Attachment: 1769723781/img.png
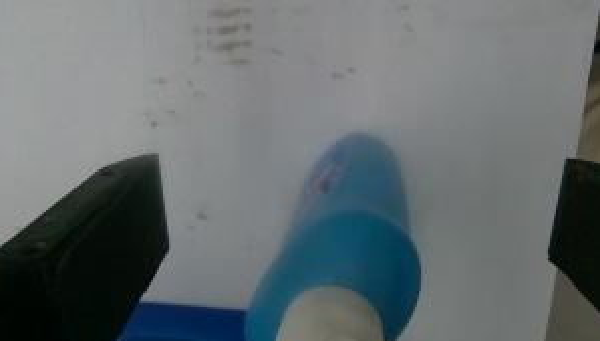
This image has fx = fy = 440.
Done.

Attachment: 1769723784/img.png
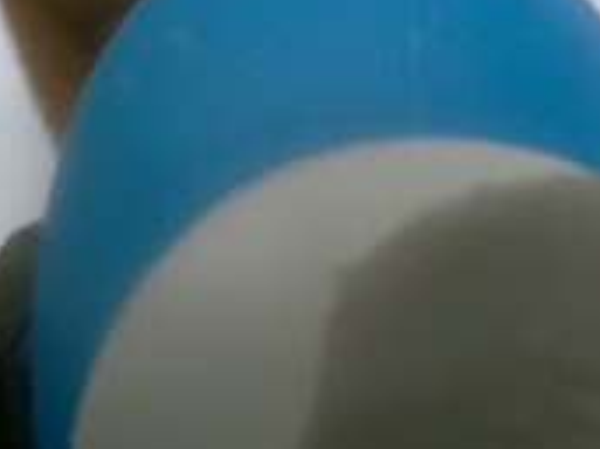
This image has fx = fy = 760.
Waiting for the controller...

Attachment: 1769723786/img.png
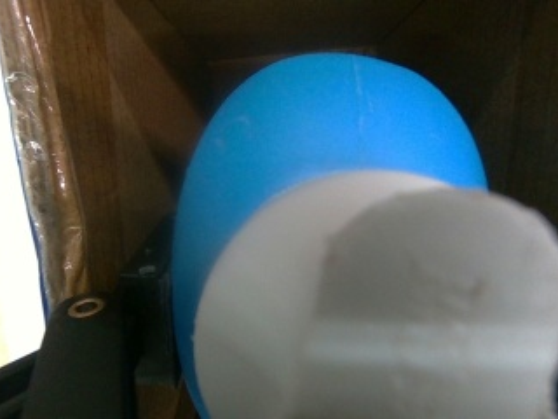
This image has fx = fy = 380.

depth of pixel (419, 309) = 60 millimeters
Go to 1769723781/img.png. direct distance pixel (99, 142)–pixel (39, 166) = 49 millimeters
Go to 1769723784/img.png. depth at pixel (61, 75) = 367 millimeters
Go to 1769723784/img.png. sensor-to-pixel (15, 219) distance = 489 millimeters
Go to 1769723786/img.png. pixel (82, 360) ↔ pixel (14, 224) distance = 228 millimeters
